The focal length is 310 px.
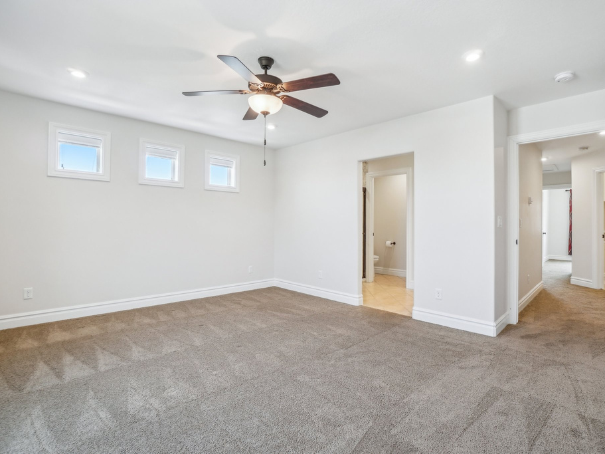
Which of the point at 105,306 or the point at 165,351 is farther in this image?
the point at 105,306

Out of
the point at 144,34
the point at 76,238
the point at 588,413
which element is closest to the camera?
the point at 588,413

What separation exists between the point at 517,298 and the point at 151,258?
16.0 ft

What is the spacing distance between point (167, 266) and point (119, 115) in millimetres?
2184

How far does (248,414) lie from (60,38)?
10.1 ft

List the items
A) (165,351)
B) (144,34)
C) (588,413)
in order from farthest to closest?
(165,351)
(144,34)
(588,413)

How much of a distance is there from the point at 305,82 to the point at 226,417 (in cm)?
236

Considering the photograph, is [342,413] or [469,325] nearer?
[342,413]

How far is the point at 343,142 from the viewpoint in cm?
476

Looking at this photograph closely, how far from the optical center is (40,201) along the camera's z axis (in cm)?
379

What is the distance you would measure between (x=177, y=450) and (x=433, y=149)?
12.2ft

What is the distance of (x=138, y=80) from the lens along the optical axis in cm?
317

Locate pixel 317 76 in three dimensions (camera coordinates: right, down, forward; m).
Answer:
(0.11, -1.08, 2.23)

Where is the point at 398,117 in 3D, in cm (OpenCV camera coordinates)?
(127, -144, 400)

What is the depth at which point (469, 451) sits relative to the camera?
1573 millimetres

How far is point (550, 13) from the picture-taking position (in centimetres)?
196

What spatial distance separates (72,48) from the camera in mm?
2619

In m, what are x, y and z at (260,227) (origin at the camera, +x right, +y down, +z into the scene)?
(-0.77, 0.00, 5.83)

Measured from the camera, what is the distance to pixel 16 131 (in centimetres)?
366

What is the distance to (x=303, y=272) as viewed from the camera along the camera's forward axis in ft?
17.9

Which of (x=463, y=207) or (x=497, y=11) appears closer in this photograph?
(x=497, y=11)

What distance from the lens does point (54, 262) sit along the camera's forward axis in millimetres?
3874

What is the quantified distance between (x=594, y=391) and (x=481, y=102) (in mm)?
2795
